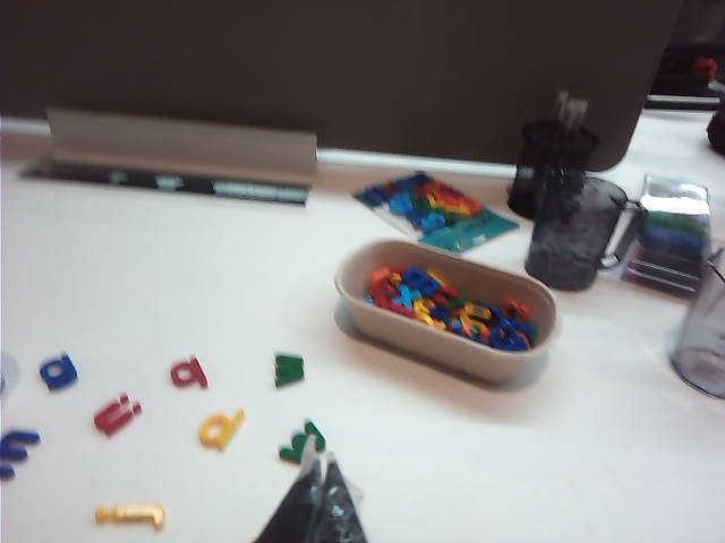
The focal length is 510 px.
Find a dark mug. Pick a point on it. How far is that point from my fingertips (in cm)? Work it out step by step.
Where the fingertips would meet: pixel (320, 470), depth ~ 9.6 cm
Dark mug: pixel (582, 206), depth ~ 47.4 cm
Forward = object depth - fingertip depth = 47.4 - 9.6 = 37.8 cm
Right of the fingertips ~ 20.5 cm
Down from the fingertips ~ -9.5 cm
Total distance = sqrt(forward**2 + right**2 + down**2) = sqrt(37.8**2 + 20.5**2 + (-9.5)**2) = 44.0 cm
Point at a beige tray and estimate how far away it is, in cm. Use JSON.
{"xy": [492, 285], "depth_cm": 47.2}
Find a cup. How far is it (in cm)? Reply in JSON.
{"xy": [698, 355], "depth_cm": 41.9}
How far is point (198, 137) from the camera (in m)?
0.692
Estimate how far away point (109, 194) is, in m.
0.633
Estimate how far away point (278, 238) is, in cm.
57.7
